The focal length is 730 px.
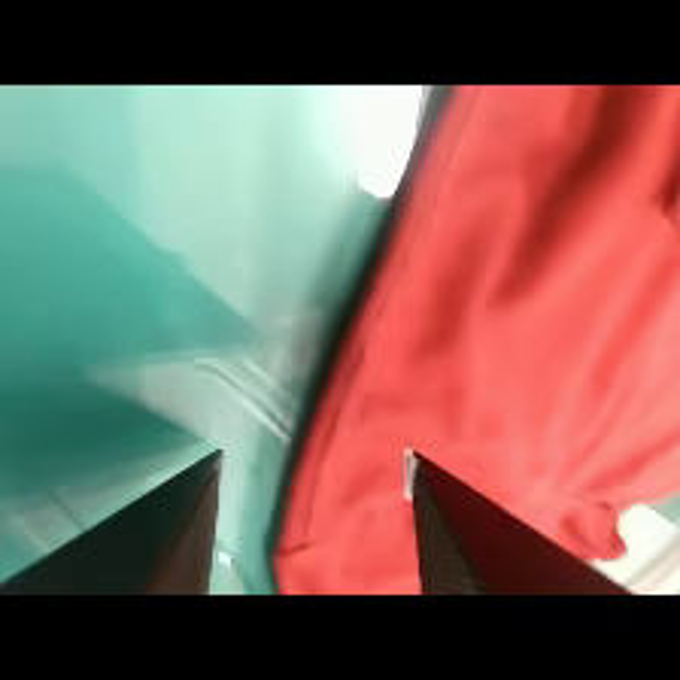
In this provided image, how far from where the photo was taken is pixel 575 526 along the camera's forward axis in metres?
0.338

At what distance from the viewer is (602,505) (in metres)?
0.356

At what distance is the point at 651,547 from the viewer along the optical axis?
49.0 cm

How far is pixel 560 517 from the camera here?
0.327 meters

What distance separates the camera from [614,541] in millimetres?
357

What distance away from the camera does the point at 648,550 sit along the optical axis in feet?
1.607

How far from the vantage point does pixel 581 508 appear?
338 millimetres
